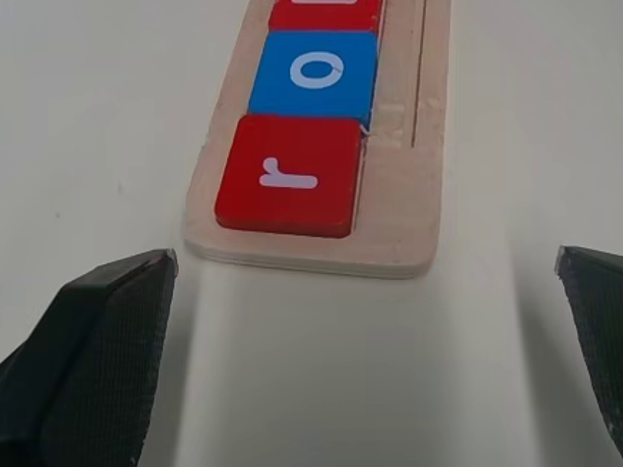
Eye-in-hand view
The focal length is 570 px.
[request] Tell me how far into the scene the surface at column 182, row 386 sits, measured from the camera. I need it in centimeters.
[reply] 12.0 cm.
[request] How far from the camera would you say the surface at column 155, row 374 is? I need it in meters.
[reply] 0.095 m.
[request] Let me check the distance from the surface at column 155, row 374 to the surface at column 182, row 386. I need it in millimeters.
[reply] 27 mm.
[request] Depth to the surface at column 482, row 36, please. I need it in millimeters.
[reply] 161 mm.
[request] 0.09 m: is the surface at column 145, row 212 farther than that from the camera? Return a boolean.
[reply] True
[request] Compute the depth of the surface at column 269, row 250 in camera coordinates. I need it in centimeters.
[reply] 12.7 cm.
